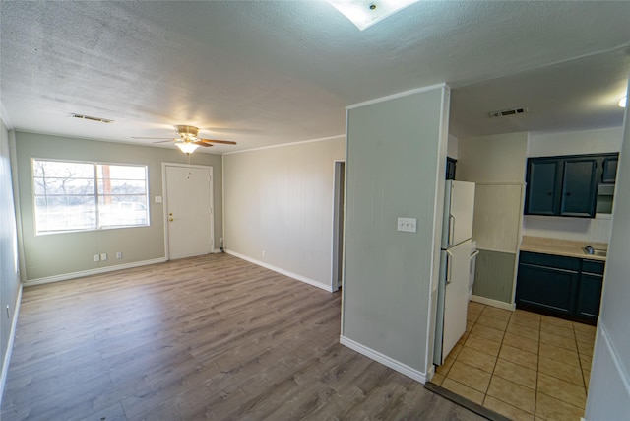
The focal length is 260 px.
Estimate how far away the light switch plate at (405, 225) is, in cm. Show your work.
Edge pixels: (397, 224), (417, 224)
True span ≈ 17.7 cm
Span in pixels = 417 - 397 = 20 px
Distance from the camera = focal length · true span / span in pixels = 260 · 17.7 / 20 = 230.1 cm
